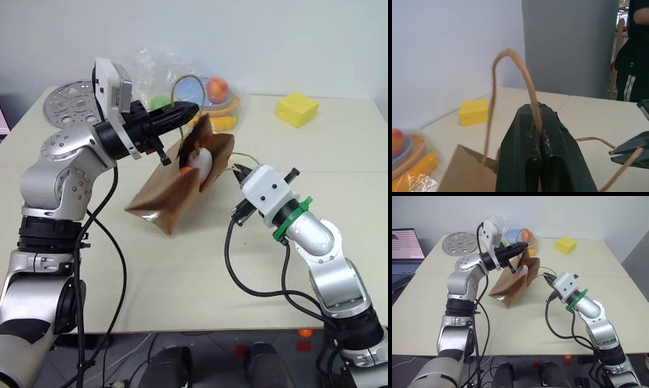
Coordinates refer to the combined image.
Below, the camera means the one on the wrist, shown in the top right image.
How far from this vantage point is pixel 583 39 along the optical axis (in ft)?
2.766

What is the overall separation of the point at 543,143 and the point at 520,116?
17 millimetres

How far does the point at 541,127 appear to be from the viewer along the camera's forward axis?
0.065 m

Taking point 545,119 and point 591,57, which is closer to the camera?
point 545,119

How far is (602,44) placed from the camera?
0.899 metres

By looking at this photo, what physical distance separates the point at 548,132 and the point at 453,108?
2.132 ft

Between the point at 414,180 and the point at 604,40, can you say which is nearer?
the point at 414,180

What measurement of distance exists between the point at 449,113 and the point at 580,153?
2.134ft

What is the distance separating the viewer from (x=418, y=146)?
362mm

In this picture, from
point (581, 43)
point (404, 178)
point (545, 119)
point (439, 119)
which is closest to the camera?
point (545, 119)

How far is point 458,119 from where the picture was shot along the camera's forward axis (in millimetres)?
580

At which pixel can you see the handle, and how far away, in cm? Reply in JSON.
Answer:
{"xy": [526, 73], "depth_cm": 7.2}

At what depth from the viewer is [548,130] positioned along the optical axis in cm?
6.4

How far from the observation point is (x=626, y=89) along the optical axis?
3.097 ft

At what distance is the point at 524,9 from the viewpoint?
0.881 m

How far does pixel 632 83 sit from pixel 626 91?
55 millimetres

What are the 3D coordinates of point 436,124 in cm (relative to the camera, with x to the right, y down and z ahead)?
(-29.9, 9.9, 55.9)

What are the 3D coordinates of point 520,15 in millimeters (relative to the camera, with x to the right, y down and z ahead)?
(2, -467, 896)
